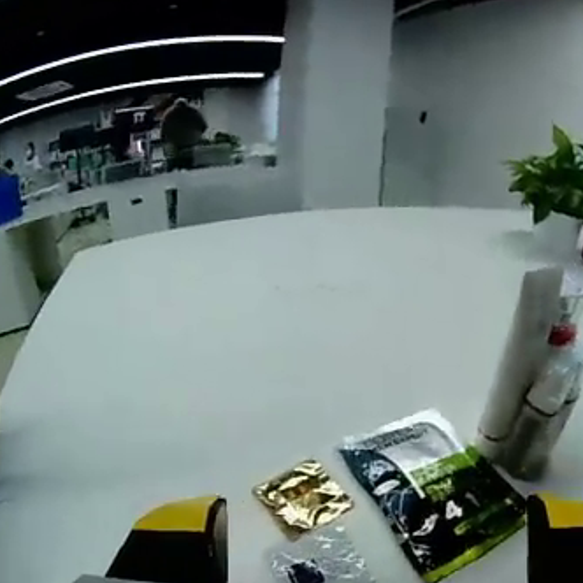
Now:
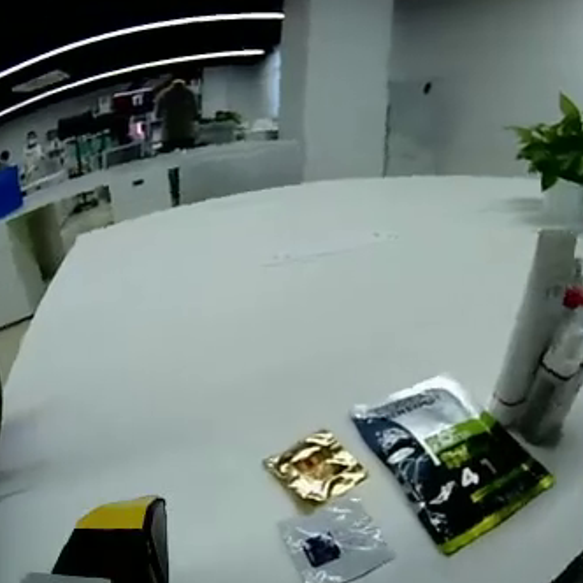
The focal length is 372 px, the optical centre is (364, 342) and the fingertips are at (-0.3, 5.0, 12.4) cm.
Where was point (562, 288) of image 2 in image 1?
[548, 326]
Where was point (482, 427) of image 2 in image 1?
[467, 461]
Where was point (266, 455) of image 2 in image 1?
[255, 483]
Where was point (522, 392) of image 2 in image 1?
[506, 428]
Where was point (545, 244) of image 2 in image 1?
[530, 284]
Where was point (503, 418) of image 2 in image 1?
[487, 453]
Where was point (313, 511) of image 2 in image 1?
[299, 538]
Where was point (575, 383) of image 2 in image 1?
[559, 420]
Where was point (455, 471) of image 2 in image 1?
[439, 504]
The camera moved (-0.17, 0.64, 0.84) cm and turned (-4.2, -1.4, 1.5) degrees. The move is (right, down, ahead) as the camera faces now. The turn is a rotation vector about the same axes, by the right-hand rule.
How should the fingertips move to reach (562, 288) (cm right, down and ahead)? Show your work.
Match in image 1: (548, 326)
Lens distortion: too large to triangulate
Estimated depth ~ 25.1 cm
Right of the camera ~ 15.0 cm
Down from the camera ~ -4.0 cm
Offset = (right, down, depth) - fingertips = (15.0, -4.0, 25.1) - (-0.3, 5.0, 12.4) = (15.3, -9.0, 12.7) cm
Would the fingertips close on that exact spot? no
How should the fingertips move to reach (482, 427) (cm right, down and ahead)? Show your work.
Match in image 1: (467, 461)
Lens distortion: small
Corrected for the turn = (467, 461) rotated by (4.2, 1.4, -1.5) degrees = (477, 430)
Shift in x = 477 - 482 = -5 px, too small to triangulate
Estimated depth ~ 31.9 cm
Right of the camera ~ 10.7 cm
Down from the camera ~ 7.7 cm
Offset = (right, down, depth) - fingertips = (10.7, 7.7, 31.9) - (-0.3, 5.0, 12.4) = (11.0, 2.7, 19.5) cm
Would the fingertips close on that exact spot? no
